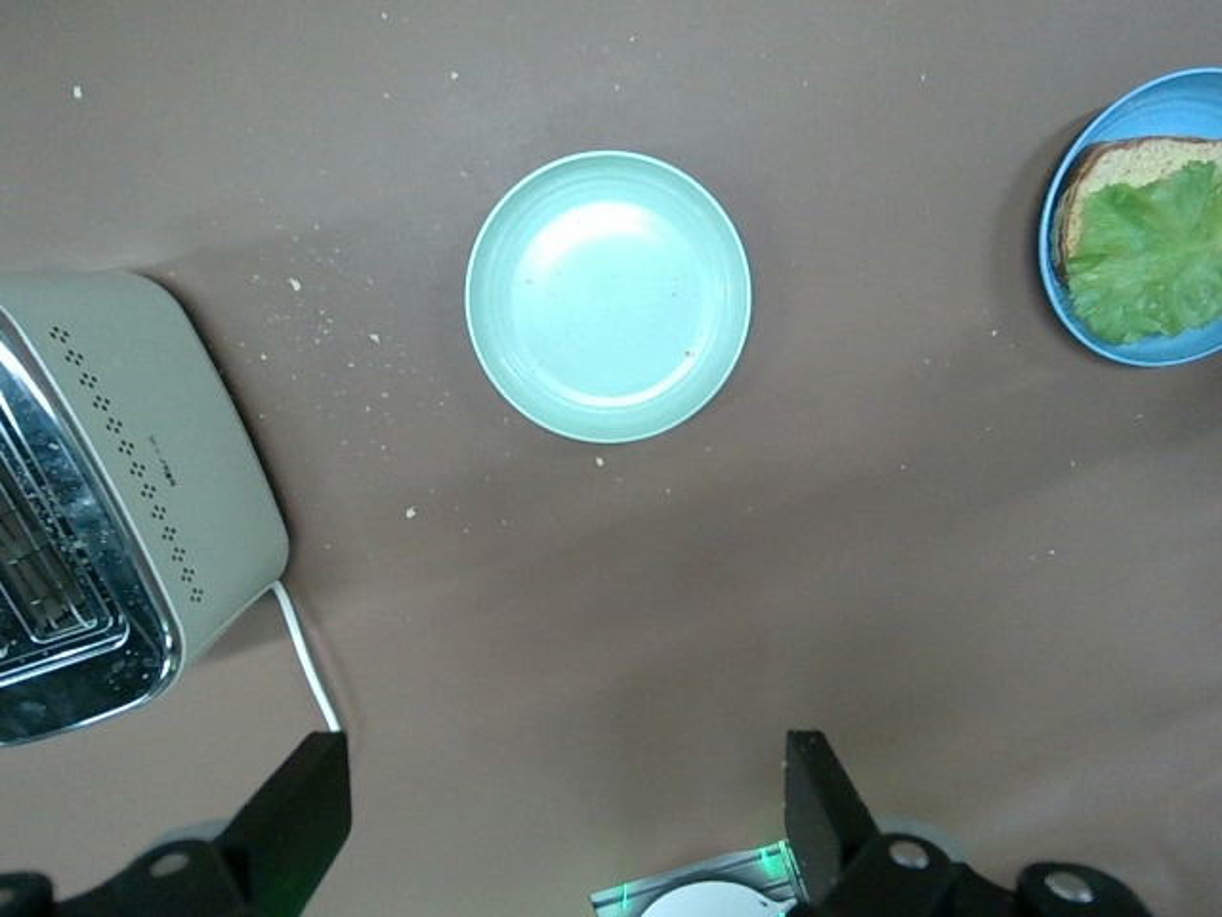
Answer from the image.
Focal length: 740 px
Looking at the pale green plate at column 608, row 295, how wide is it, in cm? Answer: 19.9 centimeters
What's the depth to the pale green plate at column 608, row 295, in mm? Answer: 526 millimeters
